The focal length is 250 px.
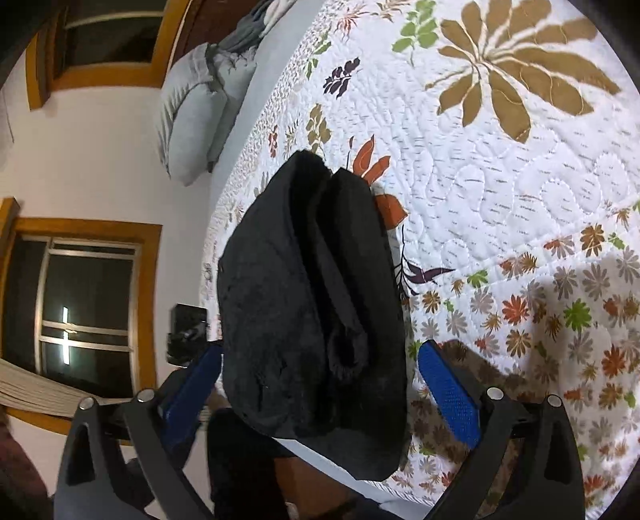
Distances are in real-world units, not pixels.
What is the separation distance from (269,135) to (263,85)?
33.5cm

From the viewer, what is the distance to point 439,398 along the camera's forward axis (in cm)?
8.7

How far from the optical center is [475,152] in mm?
106

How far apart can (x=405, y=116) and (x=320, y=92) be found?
0.209 meters

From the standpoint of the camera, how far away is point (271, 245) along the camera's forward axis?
0.143m

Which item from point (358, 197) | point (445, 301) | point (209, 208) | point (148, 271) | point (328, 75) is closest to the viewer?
point (445, 301)

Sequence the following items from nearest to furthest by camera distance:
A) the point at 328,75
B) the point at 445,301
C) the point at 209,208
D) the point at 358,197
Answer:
1. the point at 445,301
2. the point at 358,197
3. the point at 328,75
4. the point at 209,208

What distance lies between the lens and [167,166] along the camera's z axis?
1.180 meters

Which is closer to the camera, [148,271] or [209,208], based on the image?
[209,208]

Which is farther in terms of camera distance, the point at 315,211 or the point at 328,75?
the point at 328,75

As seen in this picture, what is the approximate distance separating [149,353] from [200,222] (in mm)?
1076

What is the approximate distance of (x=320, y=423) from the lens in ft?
0.429

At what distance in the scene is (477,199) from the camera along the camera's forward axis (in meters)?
0.110

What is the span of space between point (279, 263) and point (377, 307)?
65mm

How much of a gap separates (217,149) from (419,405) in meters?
1.408

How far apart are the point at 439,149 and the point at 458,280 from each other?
0.276 feet

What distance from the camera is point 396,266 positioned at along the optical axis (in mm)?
166

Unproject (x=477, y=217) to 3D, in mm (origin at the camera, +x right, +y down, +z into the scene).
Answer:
(87, -30, 111)

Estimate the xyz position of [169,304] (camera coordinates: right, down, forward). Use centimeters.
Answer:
(-107.1, 23.0, 151.9)

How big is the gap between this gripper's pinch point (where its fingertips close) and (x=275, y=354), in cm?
4.6

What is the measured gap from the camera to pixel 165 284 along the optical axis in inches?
60.18

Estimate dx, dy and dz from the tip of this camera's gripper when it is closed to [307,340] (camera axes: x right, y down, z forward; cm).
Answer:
(-0.8, 0.3, 0.9)

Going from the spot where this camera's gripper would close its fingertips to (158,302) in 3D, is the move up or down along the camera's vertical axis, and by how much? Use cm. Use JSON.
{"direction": "down", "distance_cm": 17.8}

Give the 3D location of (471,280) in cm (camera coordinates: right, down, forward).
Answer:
(8.4, 0.4, 11.6)

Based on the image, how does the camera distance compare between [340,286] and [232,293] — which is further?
[232,293]

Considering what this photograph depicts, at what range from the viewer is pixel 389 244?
0.171 metres

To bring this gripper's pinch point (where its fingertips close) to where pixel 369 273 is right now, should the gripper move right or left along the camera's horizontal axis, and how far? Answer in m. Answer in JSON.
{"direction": "right", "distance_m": 0.031}
